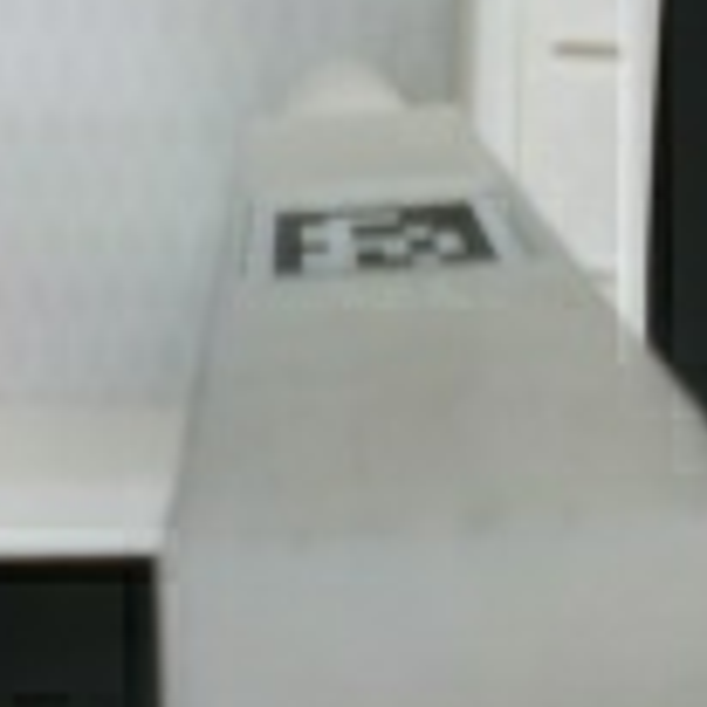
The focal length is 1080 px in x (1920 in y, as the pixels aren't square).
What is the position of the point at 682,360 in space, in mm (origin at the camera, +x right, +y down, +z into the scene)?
(61, 1, 201)

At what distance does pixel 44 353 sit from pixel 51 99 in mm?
26

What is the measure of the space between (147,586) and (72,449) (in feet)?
0.087

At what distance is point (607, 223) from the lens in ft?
0.549

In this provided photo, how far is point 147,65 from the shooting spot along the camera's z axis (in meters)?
0.187

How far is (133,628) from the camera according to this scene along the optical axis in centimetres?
20.2

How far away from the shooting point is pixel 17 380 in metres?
0.194

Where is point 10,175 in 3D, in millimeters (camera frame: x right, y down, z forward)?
(-60, -18, 189)

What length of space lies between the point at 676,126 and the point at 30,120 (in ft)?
0.376

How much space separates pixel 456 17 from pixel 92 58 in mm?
63

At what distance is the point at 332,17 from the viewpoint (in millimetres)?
188

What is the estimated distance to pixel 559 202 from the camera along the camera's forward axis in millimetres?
167

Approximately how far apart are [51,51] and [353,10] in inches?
2.07

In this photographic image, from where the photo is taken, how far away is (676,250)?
198 mm

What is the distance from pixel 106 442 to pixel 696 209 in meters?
0.108

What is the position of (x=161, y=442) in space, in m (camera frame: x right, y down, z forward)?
(-0.033, 0.008, 0.185)

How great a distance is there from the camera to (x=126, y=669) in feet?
0.668

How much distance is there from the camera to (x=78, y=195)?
0.623ft
